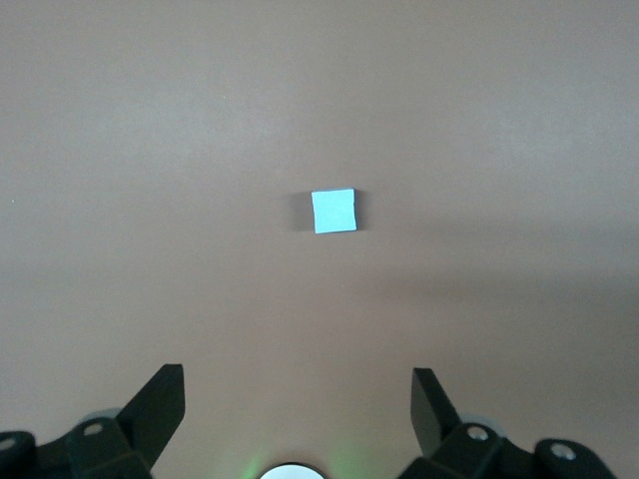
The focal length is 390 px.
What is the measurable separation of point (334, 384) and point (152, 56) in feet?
1.982

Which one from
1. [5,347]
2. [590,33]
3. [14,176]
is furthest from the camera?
[5,347]

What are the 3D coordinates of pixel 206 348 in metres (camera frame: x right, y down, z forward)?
(-0.200, 0.180, 0.662)

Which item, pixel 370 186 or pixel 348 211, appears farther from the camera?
pixel 370 186

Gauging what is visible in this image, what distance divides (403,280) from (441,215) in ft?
0.401

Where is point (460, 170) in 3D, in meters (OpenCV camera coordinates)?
(0.215, -0.115, 0.602)

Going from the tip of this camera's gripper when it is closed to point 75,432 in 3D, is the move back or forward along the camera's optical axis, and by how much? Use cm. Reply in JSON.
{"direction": "back", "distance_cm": 6.2}

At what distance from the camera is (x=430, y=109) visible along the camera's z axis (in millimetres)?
587

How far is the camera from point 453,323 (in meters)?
0.645

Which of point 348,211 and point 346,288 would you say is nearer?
point 348,211

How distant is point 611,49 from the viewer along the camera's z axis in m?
0.566

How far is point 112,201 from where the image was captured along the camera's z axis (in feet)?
2.041

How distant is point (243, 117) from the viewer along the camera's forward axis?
0.595 metres

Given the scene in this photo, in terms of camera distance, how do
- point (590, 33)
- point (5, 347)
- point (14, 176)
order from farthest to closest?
point (5, 347) > point (14, 176) > point (590, 33)

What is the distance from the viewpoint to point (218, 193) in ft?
2.023

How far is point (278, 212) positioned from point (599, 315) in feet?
1.830

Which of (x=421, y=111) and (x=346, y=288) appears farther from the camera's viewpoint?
(x=346, y=288)

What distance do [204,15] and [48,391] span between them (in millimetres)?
688

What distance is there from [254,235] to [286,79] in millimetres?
245

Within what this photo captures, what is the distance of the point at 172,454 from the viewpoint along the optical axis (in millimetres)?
700

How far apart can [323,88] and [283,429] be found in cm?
58.0

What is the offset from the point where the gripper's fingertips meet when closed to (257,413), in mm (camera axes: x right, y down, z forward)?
(-106, 239, 518)

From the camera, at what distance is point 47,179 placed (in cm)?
61.8

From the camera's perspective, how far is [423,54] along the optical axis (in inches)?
22.54

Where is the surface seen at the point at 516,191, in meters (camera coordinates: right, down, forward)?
(0.305, -0.083, 0.605)

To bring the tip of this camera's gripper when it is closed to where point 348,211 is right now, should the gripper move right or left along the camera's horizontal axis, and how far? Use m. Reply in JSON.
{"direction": "right", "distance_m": 0.049}

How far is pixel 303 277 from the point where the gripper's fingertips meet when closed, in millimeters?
474
